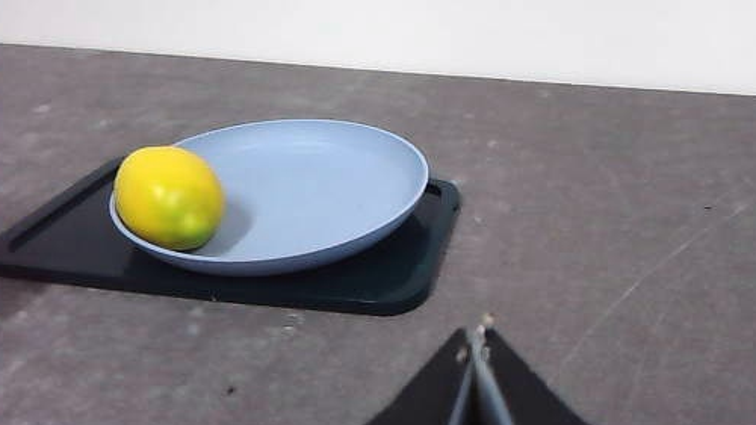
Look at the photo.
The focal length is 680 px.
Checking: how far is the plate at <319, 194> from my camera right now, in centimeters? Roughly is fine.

48 centimeters

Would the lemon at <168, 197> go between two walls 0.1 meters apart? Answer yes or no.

yes

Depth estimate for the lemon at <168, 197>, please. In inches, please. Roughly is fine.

15 inches

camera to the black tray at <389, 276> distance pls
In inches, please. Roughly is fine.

16 inches

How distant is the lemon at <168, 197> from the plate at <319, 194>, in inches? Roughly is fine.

4 inches

